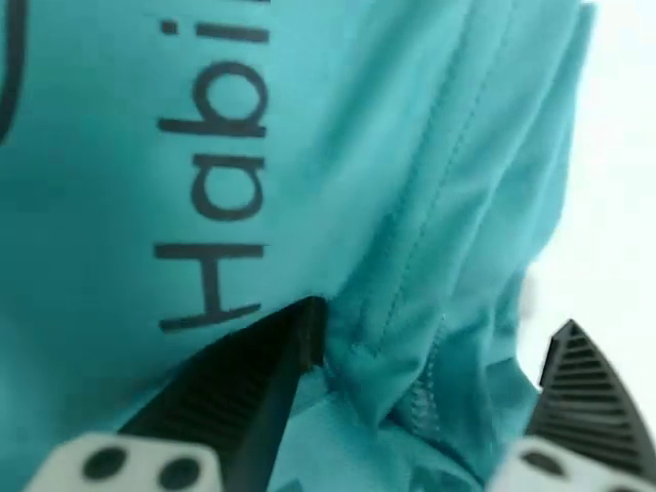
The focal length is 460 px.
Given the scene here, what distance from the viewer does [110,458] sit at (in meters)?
0.074

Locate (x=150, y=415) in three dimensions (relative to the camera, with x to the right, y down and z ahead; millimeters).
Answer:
(-35, 31, 86)

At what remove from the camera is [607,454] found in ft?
0.253

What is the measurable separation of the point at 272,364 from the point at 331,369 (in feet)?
0.112

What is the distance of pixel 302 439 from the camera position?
129 millimetres

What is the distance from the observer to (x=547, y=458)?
0.075 metres

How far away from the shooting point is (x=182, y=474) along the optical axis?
0.240 feet

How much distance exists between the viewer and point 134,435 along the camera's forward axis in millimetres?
80

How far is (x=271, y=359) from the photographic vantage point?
0.103 meters

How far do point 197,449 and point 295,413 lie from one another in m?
0.058

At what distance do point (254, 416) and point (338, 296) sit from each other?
0.048m

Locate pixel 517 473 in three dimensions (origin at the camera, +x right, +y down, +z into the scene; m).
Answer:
(0.028, 0.035, 0.072)

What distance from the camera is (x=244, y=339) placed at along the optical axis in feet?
0.359

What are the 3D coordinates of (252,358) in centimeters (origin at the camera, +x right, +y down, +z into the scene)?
(-1.9, 2.5, 10.3)

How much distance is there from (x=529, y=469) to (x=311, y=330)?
0.205 ft

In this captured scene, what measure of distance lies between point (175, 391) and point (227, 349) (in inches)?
0.65

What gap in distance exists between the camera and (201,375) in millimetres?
97
